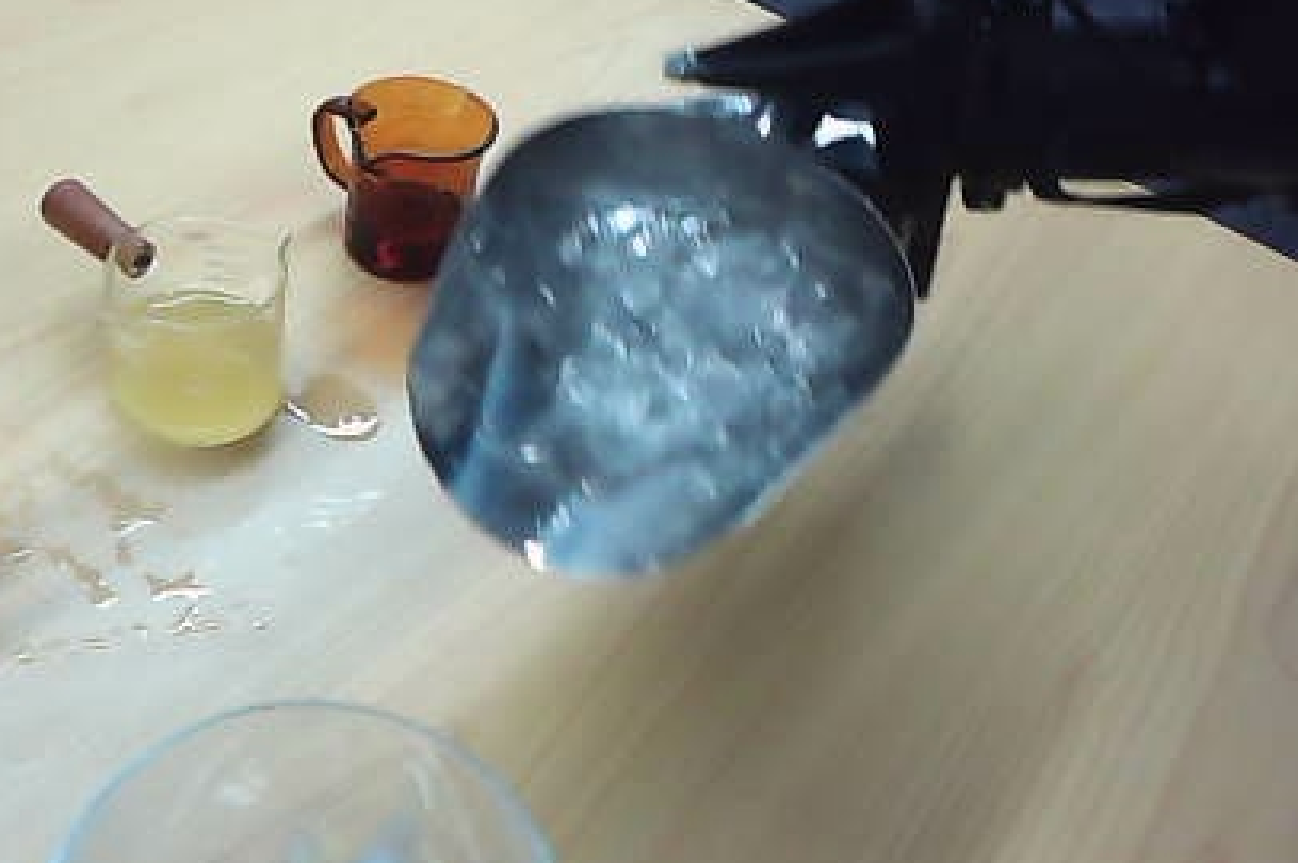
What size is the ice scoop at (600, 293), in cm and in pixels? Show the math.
Actual size ≈ 11.7 cm
Opposite edges: (486, 184), (792, 475)
Size in pixels = √((792 - 486)² + (475 - 184)²) = 422 px
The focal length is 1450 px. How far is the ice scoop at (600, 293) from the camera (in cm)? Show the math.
Depth = focal length × actual size / size in pixels = 1450 × 11.7 / 422 = 40.2 cm
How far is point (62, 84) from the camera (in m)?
0.65
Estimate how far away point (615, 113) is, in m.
0.43
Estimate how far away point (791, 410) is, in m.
0.38
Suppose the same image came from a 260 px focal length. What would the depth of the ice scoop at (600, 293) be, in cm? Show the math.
Depth = focal length × actual size / size in pixels = 260 × 11.7 / 422 = 7.2 cm
